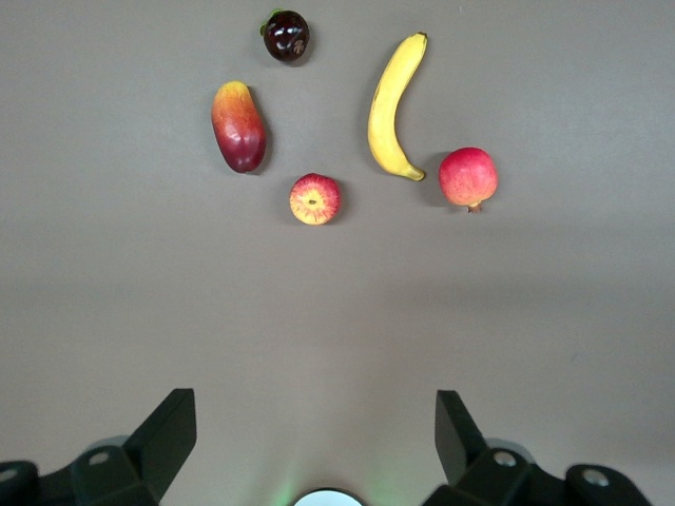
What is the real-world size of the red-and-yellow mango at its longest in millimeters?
120 millimetres.
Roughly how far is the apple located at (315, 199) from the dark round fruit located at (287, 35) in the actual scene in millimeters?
212 millimetres.
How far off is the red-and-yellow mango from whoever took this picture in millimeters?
540 millimetres.
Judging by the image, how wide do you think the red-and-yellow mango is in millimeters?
68 millimetres.
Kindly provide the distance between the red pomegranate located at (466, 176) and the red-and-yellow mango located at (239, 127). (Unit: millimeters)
303 millimetres.
